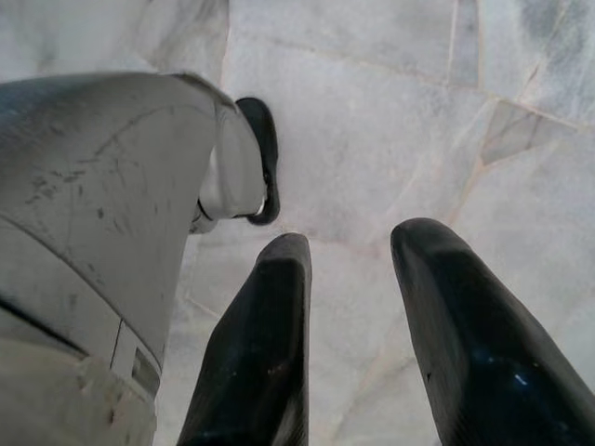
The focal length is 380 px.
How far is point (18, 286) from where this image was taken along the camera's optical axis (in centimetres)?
8.1

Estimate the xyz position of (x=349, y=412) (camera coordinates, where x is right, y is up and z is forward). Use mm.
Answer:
(103, -387, 731)

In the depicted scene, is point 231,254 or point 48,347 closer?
point 48,347

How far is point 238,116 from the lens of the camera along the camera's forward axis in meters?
0.29

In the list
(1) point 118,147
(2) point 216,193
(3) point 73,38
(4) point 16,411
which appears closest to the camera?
(4) point 16,411

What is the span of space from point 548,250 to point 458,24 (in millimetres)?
399

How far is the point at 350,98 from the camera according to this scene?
561mm

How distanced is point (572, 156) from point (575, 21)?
7.64 inches

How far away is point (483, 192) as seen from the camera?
0.60 m

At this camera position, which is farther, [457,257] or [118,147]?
[118,147]

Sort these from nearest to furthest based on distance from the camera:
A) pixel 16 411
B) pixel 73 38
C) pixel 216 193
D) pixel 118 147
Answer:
1. pixel 16 411
2. pixel 118 147
3. pixel 216 193
4. pixel 73 38

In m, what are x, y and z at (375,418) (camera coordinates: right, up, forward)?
(0.155, -0.401, 0.732)

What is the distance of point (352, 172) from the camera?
1.951ft

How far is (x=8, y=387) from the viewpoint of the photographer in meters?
0.07

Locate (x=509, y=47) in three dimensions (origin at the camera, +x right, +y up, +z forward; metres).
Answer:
(0.309, 0.245, 0.540)

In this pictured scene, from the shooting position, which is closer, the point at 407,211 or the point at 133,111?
the point at 133,111

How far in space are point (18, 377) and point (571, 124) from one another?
70.9 centimetres

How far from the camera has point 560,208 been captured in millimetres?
608

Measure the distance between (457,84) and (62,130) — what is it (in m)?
0.57

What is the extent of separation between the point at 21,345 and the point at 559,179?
711 millimetres

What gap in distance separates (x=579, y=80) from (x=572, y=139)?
0.286 feet

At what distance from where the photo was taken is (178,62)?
552mm

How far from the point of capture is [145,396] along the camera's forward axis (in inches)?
4.23
